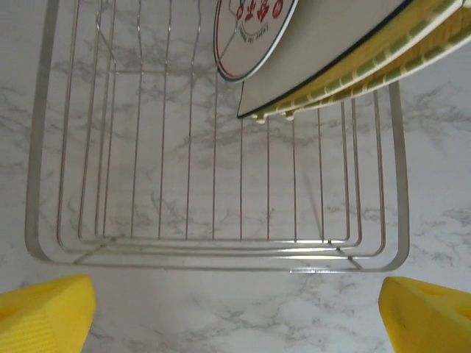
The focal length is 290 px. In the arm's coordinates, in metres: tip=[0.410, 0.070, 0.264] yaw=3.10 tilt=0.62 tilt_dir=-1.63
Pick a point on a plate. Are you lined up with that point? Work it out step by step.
Plate: at (249, 26)
Going straight down, the gripper lands at: (234, 249)
Gap right in the image ≈ 0.013 m
Gap up in the image ≈ 0.234 m
Image right, in the arm's axes = (cos(yaw), sin(yaw)) = (cos(3.10), sin(3.10)) = (-0.999, 0.042)
Image up, in the arm's axes = (-sin(yaw), cos(yaw)) = (-0.042, -0.999)
Move = gap right × image right + gap up × image up = 0.013 × (-0.999, 0.042) + 0.234 × (-0.042, -0.999) = (-0.023, -0.233) m
Target = tip + move = (0.410, 0.070) + (-0.023, -0.233) = (0.387, -0.163) m
Distance to move = √((-0.023)² + (-0.233)²) = 0.234 m
Lined up (within 0.02 m)? 0.234 ≥ 0.02, so no
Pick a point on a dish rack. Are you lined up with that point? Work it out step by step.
Dish rack: at (148, 176)
Going straight down, the gripper lands at: (234, 249)
Gap right in the image ≈ -0.106 m
Gap up in the image ≈ 0.086 m
Image right, in the arm's axes = (cos(yaw), sin(yaw)) = (cos(3.10), sin(3.10)) = (-0.999, 0.042)
Image up, in the arm's axes = (-sin(yaw), cos(yaw)) = (-0.042, -0.999)
Move = gap right × image right + gap up × image up = -0.106 × (-0.999, 0.042) + 0.086 × (-0.042, -0.999) = (0.102, -0.090) m
Target = tip + move = (0.410, 0.070) + (0.102, -0.090) = (0.512, -0.020) m
Distance to move = √(0.102² + (-0.090)²) = 0.136 m
Lined up (within 0.02 m)? 0.136 ≥ 0.02, so no
